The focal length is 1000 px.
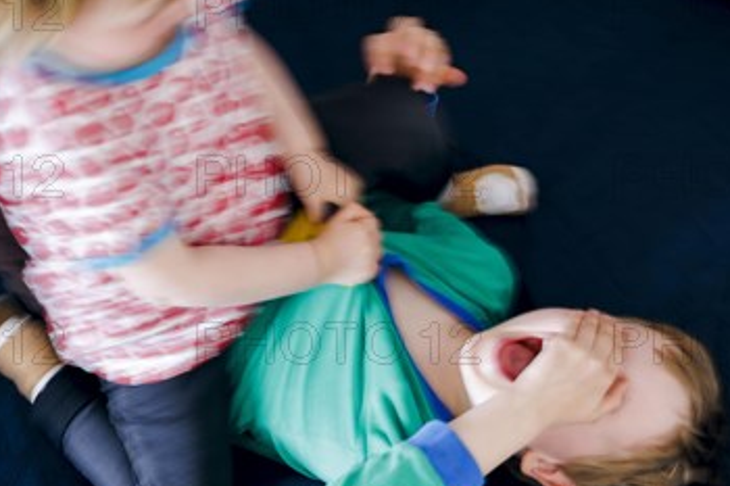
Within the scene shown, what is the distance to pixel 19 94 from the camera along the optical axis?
73 cm

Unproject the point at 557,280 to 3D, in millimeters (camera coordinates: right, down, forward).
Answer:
(203, 39, 1040)

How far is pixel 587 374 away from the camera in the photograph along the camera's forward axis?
850 mm

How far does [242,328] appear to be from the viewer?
954 millimetres

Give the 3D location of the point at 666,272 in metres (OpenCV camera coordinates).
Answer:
(0.32, 0.03, 1.03)

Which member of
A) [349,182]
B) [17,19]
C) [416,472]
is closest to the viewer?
[17,19]

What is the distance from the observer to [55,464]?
0.97m

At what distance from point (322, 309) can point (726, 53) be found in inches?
24.3

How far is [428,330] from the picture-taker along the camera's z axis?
96 centimetres

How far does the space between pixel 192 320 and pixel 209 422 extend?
0.31 feet

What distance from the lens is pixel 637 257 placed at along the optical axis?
41.3 inches

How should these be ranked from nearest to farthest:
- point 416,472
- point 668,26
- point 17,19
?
point 17,19 < point 416,472 < point 668,26

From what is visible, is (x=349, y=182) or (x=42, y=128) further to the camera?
(x=349, y=182)

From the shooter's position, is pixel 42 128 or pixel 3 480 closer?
pixel 42 128

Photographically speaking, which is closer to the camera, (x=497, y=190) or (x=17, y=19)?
(x=17, y=19)

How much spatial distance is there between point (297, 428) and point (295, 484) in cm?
6

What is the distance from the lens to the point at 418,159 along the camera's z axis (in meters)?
1.05

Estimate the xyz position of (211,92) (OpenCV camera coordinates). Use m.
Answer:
(-0.13, -0.13, 0.86)

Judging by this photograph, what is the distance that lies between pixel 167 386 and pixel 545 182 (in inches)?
18.8

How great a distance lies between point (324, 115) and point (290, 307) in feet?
0.71

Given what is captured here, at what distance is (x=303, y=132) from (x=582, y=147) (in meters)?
0.36

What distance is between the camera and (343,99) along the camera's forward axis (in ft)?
3.48

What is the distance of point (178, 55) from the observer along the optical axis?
81cm
